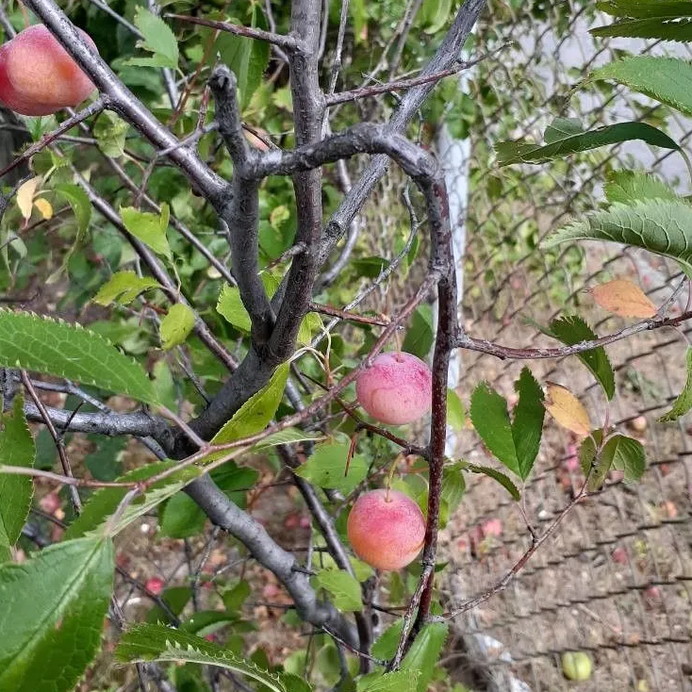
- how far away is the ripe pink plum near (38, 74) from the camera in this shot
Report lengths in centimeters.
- Roughly 42.7 cm.
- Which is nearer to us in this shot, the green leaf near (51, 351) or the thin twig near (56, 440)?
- The green leaf is the nearer one.
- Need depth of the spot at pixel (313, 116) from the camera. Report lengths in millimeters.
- Its depth is about 344 mm.
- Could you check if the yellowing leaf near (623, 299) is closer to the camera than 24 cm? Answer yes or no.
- no
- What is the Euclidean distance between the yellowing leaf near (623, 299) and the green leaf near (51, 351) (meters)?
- Somewhere around 0.226 m.
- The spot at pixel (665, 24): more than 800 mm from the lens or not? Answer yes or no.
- no
